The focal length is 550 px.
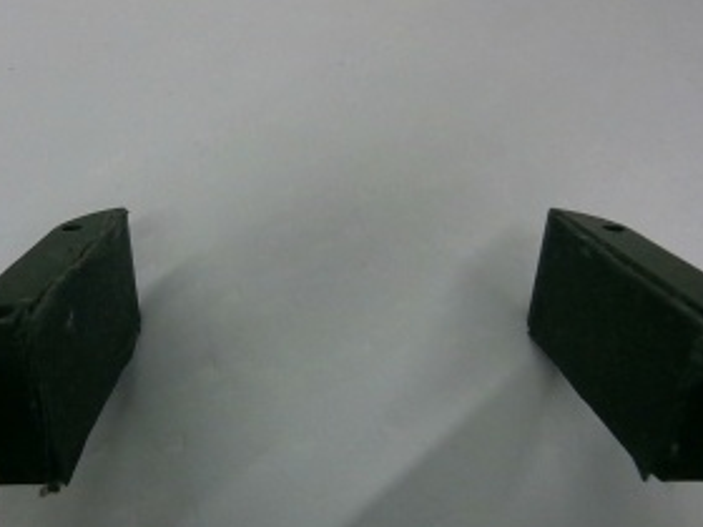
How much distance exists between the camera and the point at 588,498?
0.423 feet

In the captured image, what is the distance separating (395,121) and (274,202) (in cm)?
4.2

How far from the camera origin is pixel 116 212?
102mm

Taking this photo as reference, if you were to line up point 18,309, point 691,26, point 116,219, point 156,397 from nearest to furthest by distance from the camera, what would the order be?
point 18,309
point 116,219
point 156,397
point 691,26

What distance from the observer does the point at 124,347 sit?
10.4 cm

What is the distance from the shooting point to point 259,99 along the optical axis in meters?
0.154

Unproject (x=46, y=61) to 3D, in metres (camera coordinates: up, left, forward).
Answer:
(0.059, 0.089, 0.150)

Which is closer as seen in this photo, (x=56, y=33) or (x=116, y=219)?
(x=116, y=219)

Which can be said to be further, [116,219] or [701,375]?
[116,219]

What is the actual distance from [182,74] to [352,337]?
90 mm

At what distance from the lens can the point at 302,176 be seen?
148 mm

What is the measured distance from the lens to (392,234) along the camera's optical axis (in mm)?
145

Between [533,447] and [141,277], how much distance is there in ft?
0.339

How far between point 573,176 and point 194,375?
11.4 centimetres

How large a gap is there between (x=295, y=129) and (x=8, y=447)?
0.353ft

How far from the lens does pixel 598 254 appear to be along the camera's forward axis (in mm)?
93

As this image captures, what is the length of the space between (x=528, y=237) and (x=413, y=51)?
0.213ft

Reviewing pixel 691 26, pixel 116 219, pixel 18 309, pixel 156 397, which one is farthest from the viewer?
pixel 691 26

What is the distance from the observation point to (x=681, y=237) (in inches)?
5.99

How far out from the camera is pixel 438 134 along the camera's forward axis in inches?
6.15

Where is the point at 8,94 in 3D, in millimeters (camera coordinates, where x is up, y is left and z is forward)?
(48, 98, 146)

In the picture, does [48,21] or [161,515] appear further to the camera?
[48,21]

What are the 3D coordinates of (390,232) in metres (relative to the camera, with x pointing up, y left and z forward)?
(0.008, -0.010, 0.145)
